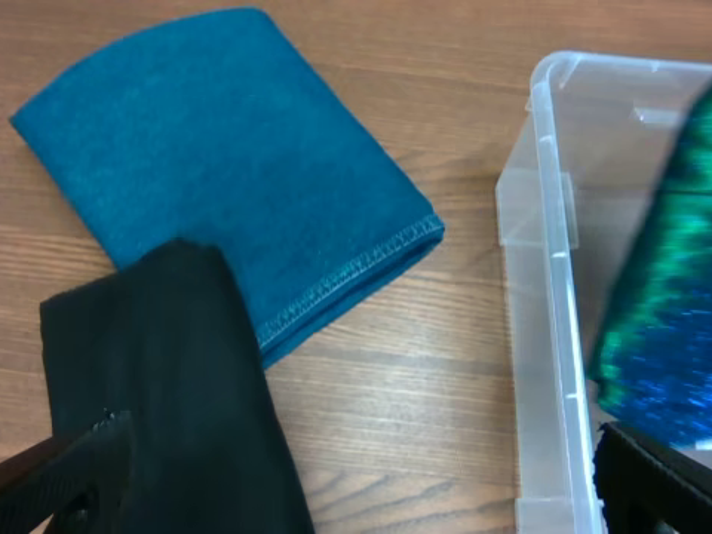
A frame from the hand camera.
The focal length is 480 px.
Input: Looking at this photo's reflection in a mirror, which side of the picture is the black cloth located at (150, 346) on, left or right?
Output: Right
Input: Placing a thin print of this photo face down on a lightbox and looking down through the paper, which side would the blue cloth located at (200, 146) appear on: right or left?
Output: Right
